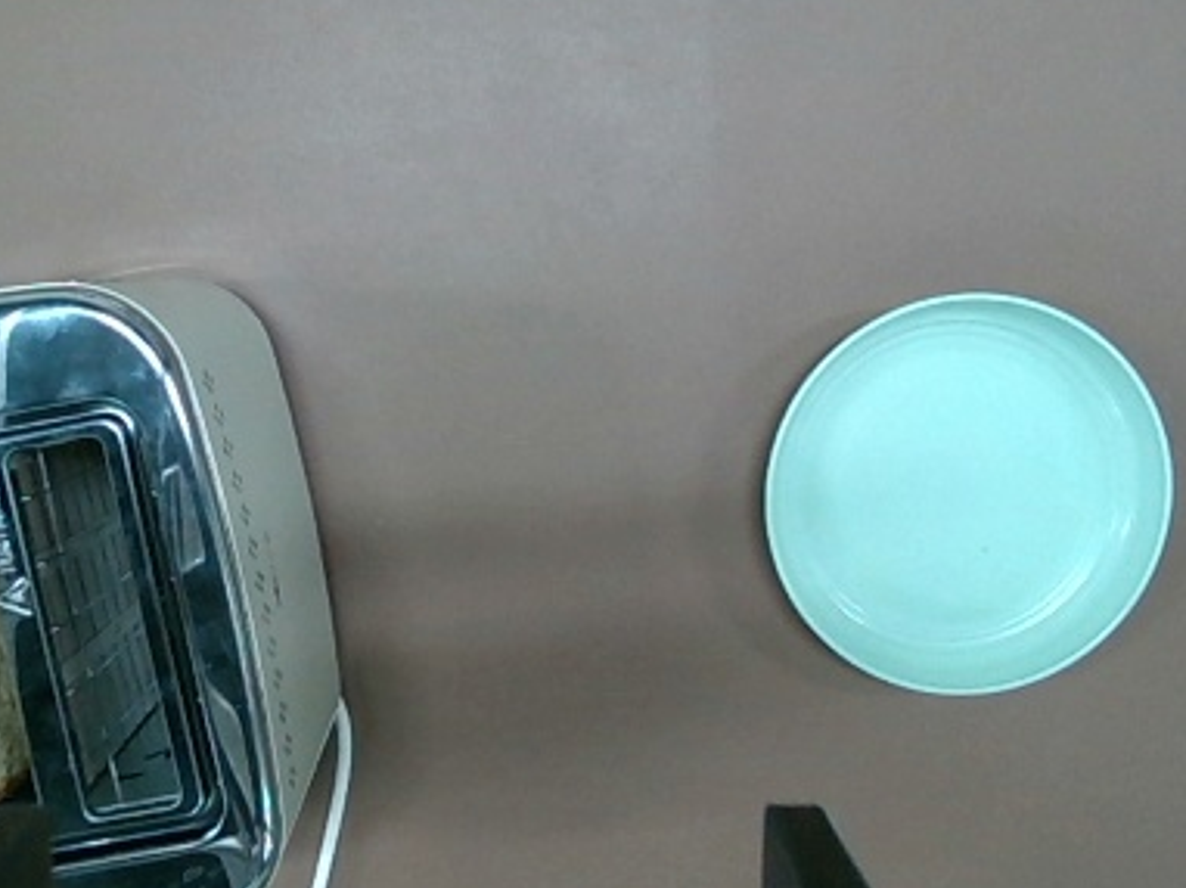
**Compared with 0.3 m, is the pale mint plate at pixel (970, 473) wider? Return a boolean.**
False

**Which direction, right or left, gets the toaster over to the pale mint plate at pixel (970, 473)?**
Right.

